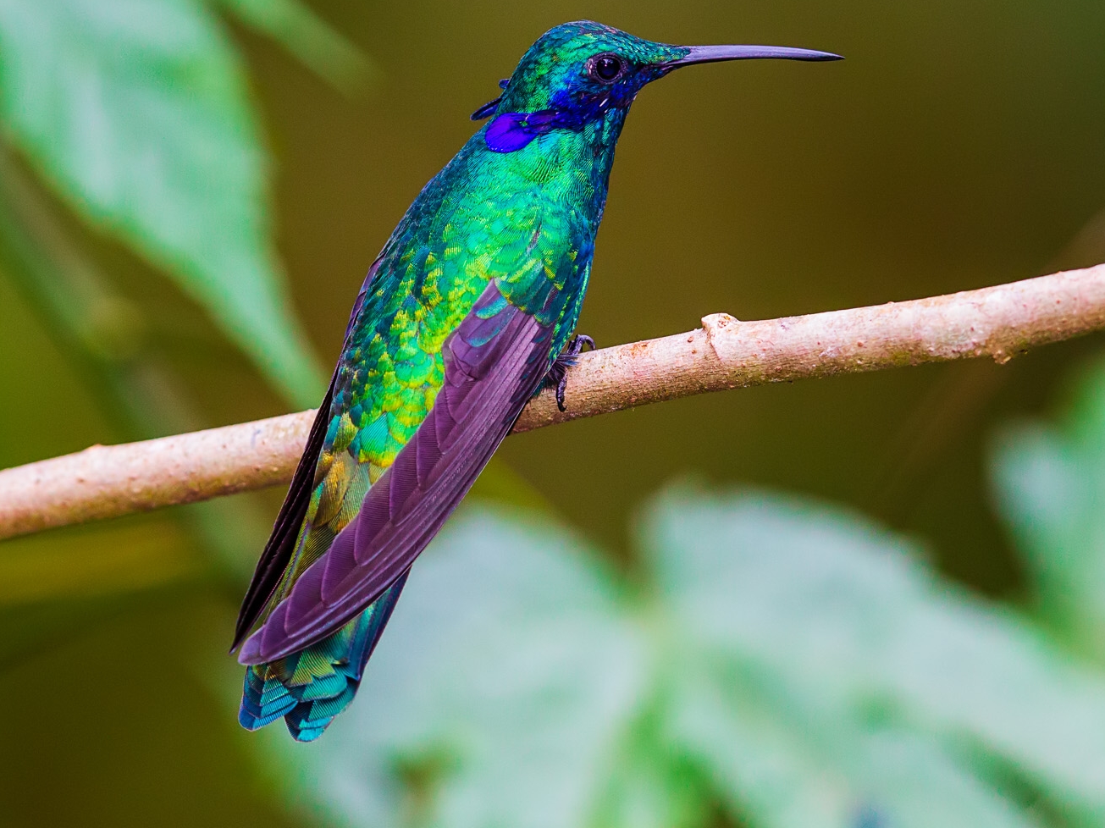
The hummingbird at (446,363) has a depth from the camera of 0.220 m.
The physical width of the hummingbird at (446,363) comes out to 0.026 m.
